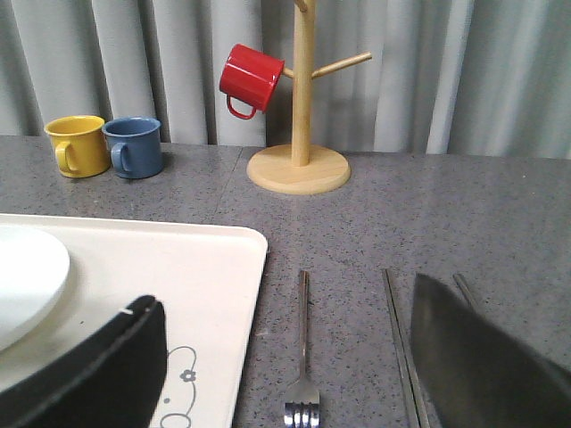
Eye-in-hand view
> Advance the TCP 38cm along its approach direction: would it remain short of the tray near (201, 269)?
No.
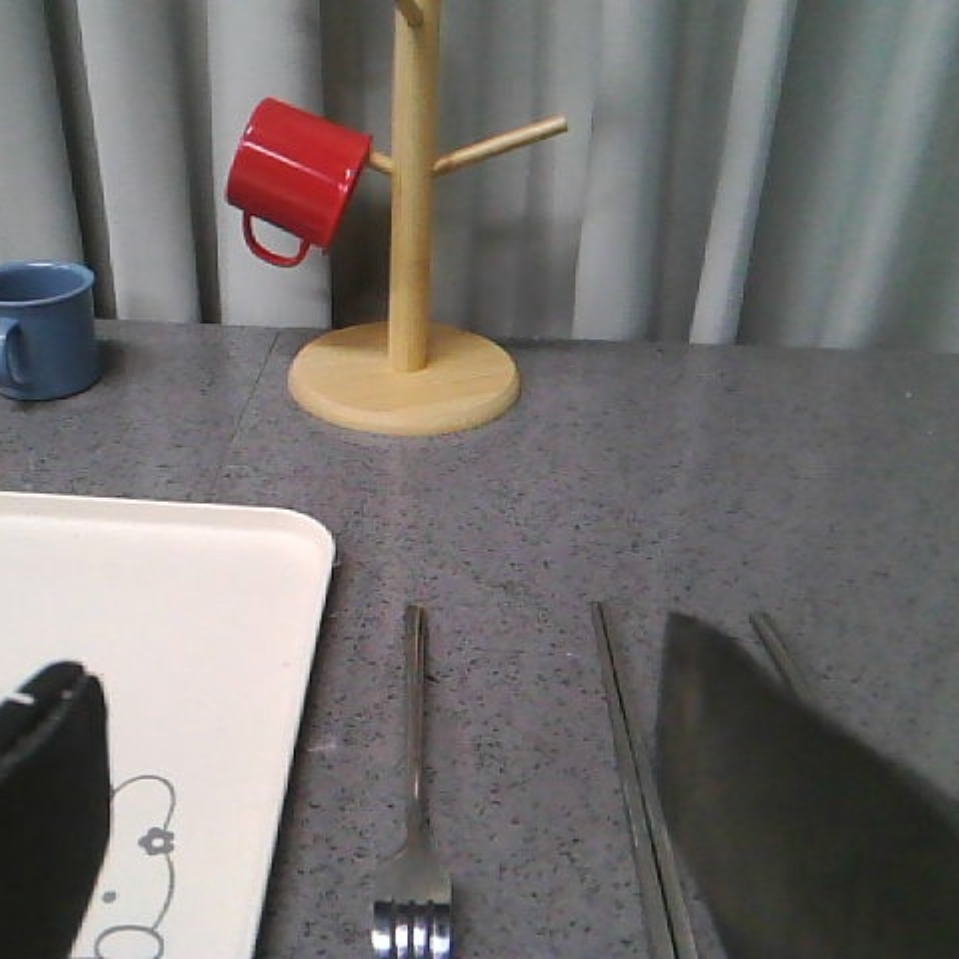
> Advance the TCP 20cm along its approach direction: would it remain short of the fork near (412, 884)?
No.
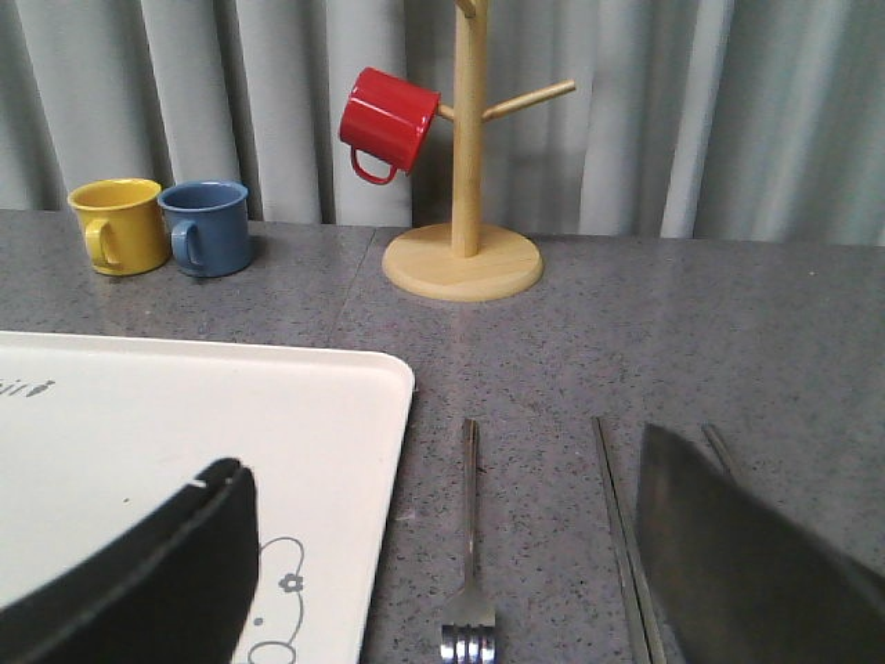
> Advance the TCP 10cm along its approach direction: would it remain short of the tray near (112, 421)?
Yes.
